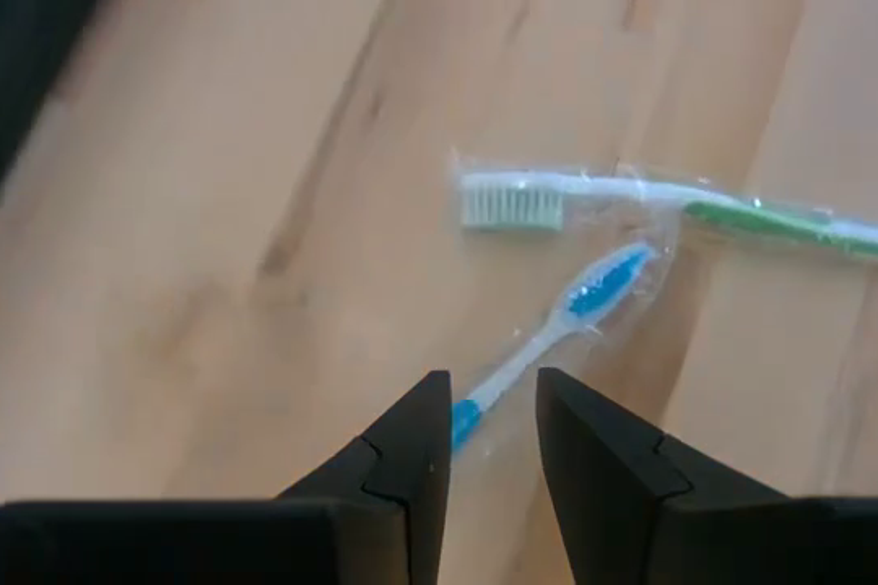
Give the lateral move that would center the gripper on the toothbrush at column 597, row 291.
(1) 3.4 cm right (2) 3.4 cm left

(1) 3.4 cm right

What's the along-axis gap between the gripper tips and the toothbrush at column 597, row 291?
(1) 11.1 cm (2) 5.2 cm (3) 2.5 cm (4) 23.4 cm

(2) 5.2 cm

